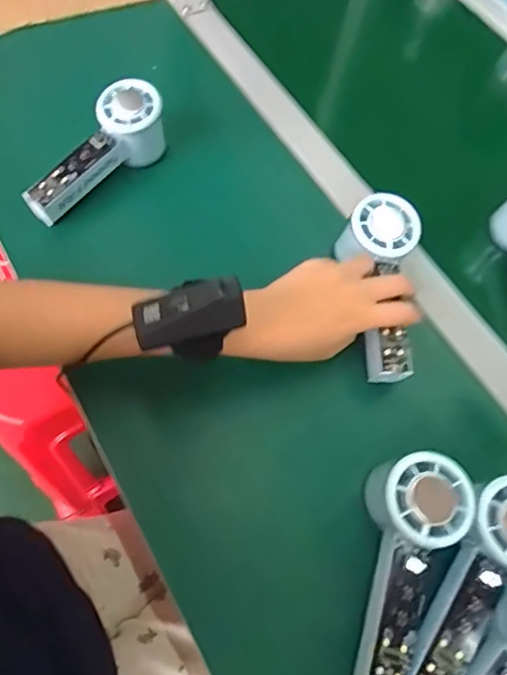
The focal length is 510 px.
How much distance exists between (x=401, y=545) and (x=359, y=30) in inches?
32.46

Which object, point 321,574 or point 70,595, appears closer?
point 321,574

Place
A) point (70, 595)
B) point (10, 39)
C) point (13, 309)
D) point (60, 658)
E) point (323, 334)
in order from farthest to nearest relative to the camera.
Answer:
point (10, 39)
point (70, 595)
point (60, 658)
point (323, 334)
point (13, 309)

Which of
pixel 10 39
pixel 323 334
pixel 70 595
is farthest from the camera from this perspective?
pixel 10 39

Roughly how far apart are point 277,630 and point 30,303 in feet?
1.01

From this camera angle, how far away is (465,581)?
13.83 inches

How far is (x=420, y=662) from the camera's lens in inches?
13.20

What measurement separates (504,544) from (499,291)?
0.28 m

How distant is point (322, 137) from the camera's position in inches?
39.91

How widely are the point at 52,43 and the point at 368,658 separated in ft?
2.23

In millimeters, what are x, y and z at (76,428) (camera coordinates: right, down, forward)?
(-229, 115, 654)

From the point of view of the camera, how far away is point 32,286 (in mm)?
345

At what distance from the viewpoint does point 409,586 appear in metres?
0.34

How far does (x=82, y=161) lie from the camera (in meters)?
0.45

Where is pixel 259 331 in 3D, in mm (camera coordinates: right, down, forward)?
(3, -6, 365)

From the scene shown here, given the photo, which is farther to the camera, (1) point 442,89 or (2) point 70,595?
(1) point 442,89

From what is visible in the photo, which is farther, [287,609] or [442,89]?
[442,89]

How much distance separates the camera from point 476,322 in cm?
52.7

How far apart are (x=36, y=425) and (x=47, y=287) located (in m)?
0.32

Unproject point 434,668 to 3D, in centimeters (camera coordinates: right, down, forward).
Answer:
(11.0, 20.3, 33.4)

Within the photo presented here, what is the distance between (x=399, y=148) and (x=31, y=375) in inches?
35.29

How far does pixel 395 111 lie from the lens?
1.02 m

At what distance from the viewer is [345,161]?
1103 millimetres
